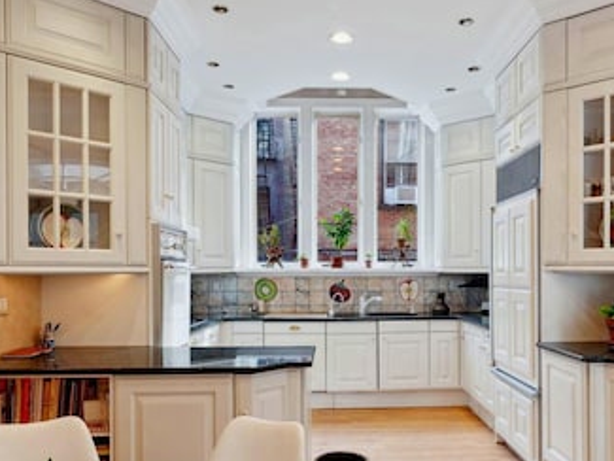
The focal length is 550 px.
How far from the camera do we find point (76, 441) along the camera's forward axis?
205 cm

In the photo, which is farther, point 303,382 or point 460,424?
point 460,424

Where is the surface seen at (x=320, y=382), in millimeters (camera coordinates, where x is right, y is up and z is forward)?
(141, -1462, 5160)

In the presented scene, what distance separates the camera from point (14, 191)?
2914mm

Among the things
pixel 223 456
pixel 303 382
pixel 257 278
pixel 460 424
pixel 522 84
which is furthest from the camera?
pixel 257 278

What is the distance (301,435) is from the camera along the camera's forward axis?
190 centimetres

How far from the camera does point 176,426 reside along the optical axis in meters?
2.66

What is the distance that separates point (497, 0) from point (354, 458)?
2.78 metres

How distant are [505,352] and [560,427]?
856 millimetres

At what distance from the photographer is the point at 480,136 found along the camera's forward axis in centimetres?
504

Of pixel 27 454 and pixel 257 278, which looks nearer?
pixel 27 454

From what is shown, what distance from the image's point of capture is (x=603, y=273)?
313 cm

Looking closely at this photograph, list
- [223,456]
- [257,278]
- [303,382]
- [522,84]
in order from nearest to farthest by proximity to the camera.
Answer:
[223,456]
[303,382]
[522,84]
[257,278]

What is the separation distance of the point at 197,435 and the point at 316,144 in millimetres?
4013

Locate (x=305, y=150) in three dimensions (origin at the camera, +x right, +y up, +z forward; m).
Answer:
(0.01, 0.85, 6.09)

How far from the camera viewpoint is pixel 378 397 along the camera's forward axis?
5.29 metres

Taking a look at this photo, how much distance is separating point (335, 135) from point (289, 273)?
1.59 m

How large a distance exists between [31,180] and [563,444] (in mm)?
3182

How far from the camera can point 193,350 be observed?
3217 millimetres

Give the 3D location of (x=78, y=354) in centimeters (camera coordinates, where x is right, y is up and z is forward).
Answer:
(-124, -69, 310)

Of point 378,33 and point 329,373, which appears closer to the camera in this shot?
point 378,33

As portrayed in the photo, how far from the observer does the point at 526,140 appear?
347 centimetres

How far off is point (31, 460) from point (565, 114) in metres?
3.09
